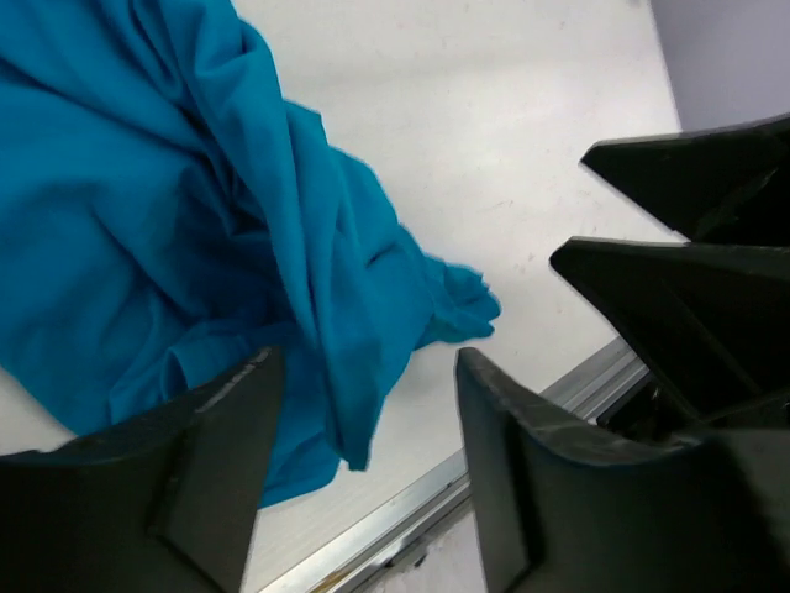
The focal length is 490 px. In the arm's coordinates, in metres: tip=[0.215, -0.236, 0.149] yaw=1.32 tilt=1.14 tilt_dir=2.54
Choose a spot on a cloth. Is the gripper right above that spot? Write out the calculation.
Cloth: pixel (188, 227)
Spot straight below the gripper: (226, 360)
Gap right in the image ≈ -0.028 m
Gap up in the image ≈ 0.064 m
Image right, in the arm's axes = (cos(yaw), sin(yaw)) = (cos(1.32), sin(1.32)) = (0.248, 0.969)
Image up, in the arm's axes = (-sin(yaw), cos(yaw)) = (-0.969, 0.248)
Move = gap right × image right + gap up × image up = -0.028 × (0.248, 0.969) + 0.064 × (-0.969, 0.248) = (-0.069, -0.011) m
Target = tip + move = (0.215, -0.236) + (-0.069, -0.011) = (0.146, -0.247) m
Distance to move = √((-0.069)² + (-0.011)²) = 0.070 m
Lined up (within 0.02 m)? 0.070 ≥ 0.02, so no
